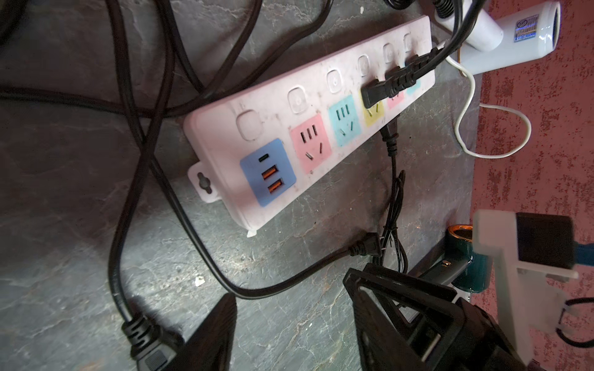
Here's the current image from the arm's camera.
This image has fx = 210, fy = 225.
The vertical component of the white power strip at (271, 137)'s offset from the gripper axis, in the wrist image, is 5.2 centimetres up.
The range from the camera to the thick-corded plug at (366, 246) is 24.8 centimetres.
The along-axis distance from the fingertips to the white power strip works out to 7.5 centimetres.
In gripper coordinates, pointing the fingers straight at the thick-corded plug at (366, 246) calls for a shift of 8.5 centimetres to the right and 8.6 centimetres down.
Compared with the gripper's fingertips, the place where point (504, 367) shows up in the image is lower.
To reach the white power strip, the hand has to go left.
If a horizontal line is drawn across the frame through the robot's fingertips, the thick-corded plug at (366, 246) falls above it.
